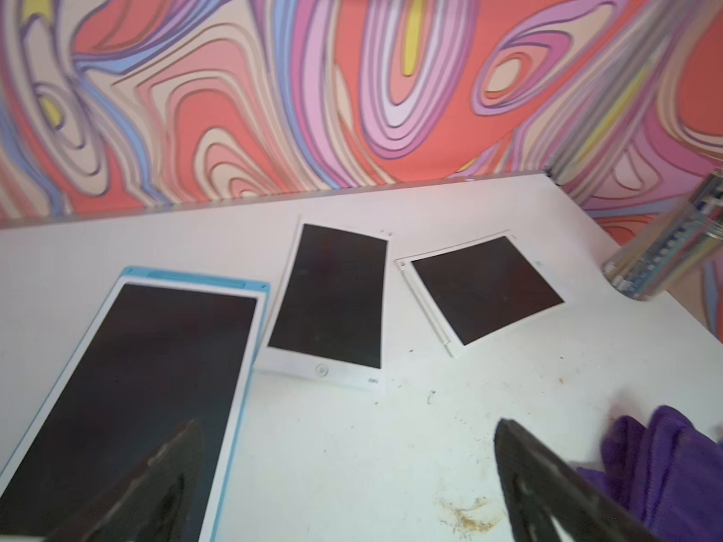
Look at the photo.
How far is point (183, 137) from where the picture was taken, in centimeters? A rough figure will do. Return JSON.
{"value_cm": 42}
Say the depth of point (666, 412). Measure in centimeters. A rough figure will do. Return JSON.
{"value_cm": 36}
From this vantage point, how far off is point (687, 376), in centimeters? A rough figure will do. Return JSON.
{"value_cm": 45}
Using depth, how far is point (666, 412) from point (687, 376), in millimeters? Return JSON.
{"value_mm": 140}
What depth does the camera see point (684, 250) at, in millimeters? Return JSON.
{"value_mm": 453}
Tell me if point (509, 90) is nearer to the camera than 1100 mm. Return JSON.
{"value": true}
